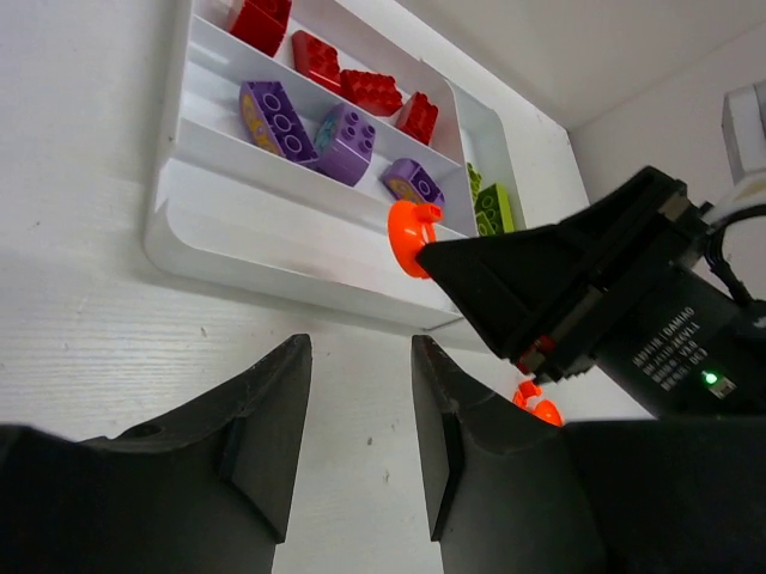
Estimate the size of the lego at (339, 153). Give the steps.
Real size ≈ 5.1 cm
Edge pixels: (329, 176), (359, 115)
Apparent size = sqrt((359 - 329)^2 + (176 - 115)^2) = 68 px
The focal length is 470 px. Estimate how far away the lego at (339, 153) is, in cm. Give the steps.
Depth = focal length * real size / apparent size = 470 * 5.1 / 68 = 35.2 cm
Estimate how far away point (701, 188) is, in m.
0.718
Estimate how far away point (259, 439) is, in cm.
8.7
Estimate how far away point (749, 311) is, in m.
0.179
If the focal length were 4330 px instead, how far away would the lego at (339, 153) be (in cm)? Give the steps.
Depth = focal length * real size / apparent size = 4330 * 5.1 / 68 = 324.8 cm
